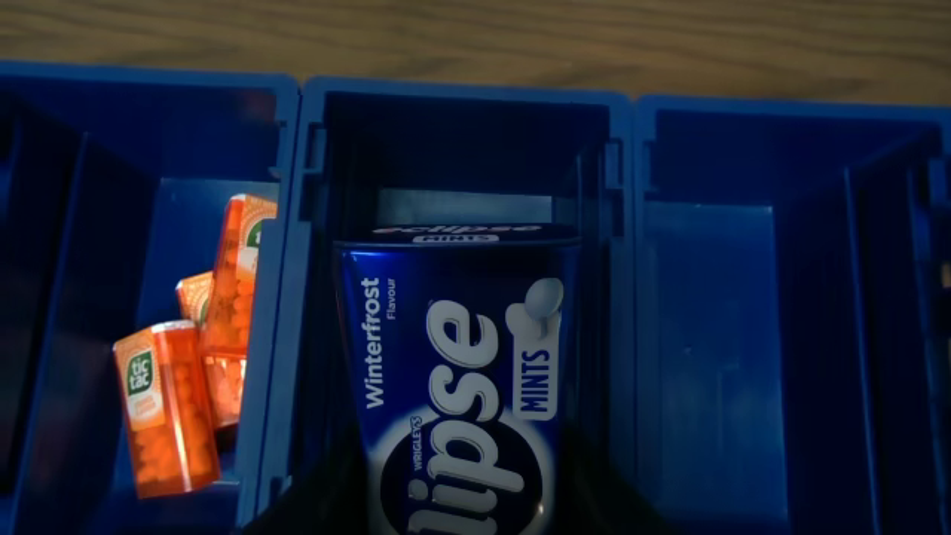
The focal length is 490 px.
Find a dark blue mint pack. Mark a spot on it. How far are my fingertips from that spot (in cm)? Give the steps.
Where the fingertips would meet: pixel (474, 421), depth ≈ 9.9 cm
Dark blue mint pack: pixel (462, 357), depth ≈ 7.0 cm
Ahead = object depth − fingertip depth = 7.0 − 9.9 = -2.9 cm
Right of the fingertips ≈ -0.2 cm
Down from the fingertips ≈ -1.8 cm
Total distance = √(ahead² + right² + down²) = √((-2.9)² + (-0.2)² + (-1.8)²) = 3.4 cm
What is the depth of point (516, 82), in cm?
24.0
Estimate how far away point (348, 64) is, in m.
0.240
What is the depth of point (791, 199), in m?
0.212
